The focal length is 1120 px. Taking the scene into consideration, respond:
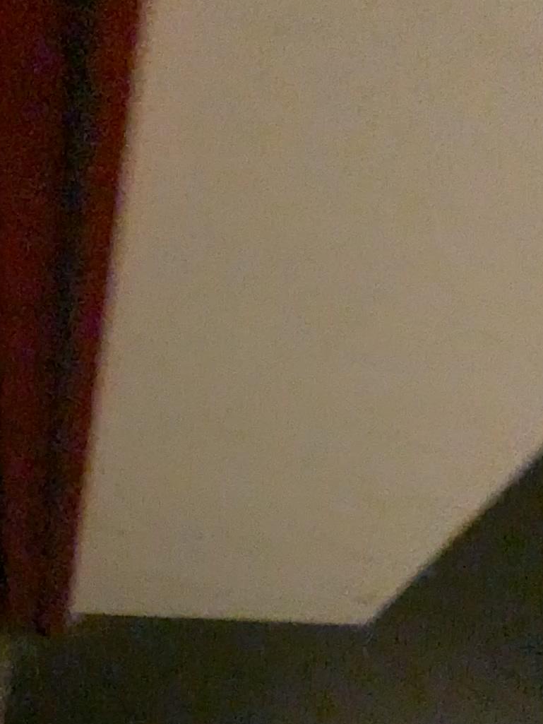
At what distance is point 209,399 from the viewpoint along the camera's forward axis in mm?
702

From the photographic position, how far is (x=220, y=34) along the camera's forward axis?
438 millimetres

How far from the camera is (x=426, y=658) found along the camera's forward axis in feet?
3.78

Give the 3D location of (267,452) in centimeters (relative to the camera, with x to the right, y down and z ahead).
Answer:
(0, 6, 78)

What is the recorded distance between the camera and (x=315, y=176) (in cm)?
52

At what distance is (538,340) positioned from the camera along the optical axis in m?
0.64

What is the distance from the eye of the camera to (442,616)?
1.18m

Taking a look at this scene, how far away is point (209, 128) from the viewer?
488 mm

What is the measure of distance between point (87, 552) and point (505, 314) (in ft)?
1.60

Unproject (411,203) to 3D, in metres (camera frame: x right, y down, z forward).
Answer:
(0.07, -0.07, 0.54)

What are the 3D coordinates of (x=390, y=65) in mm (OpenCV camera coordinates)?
(47, -118, 459)

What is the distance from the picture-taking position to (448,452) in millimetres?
777

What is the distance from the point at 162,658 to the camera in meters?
1.10
